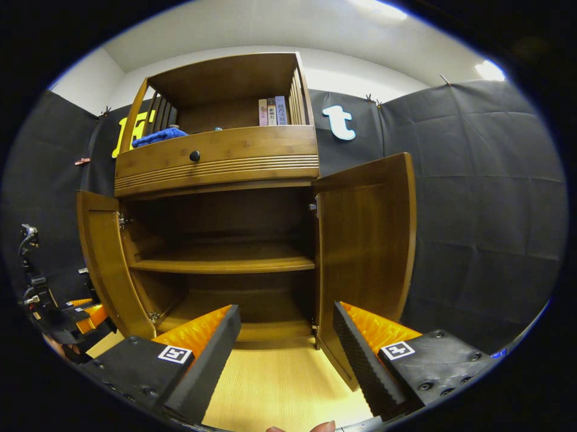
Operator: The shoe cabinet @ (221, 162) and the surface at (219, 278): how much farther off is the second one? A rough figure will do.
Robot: 0.42 meters
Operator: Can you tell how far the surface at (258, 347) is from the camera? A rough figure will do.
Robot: 0.53 meters
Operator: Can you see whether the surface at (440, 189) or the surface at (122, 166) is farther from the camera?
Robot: the surface at (440, 189)
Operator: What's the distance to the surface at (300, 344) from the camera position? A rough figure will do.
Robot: 0.54 meters
